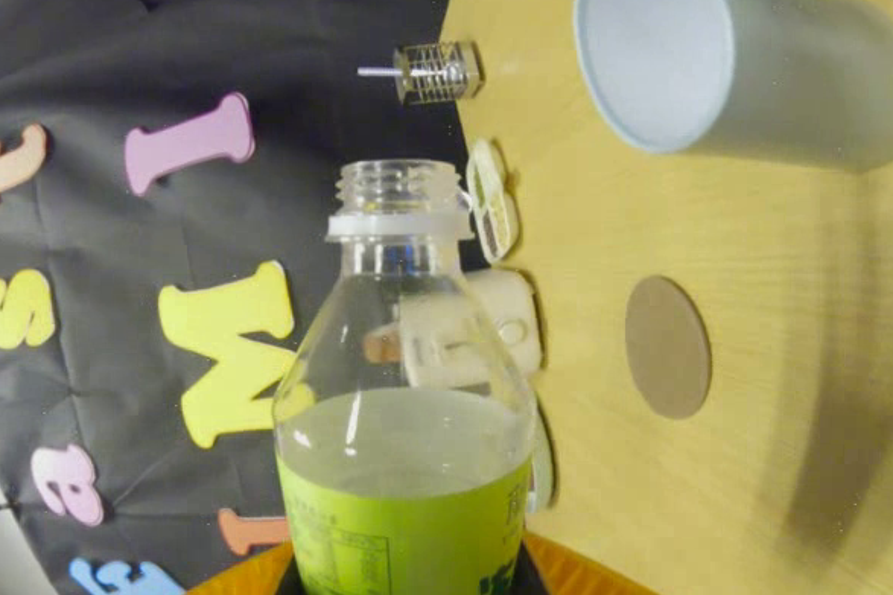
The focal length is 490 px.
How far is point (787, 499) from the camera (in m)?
0.166
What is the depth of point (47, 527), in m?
1.024
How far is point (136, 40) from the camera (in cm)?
73.3
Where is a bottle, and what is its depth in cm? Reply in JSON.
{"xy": [405, 408], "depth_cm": 9.8}
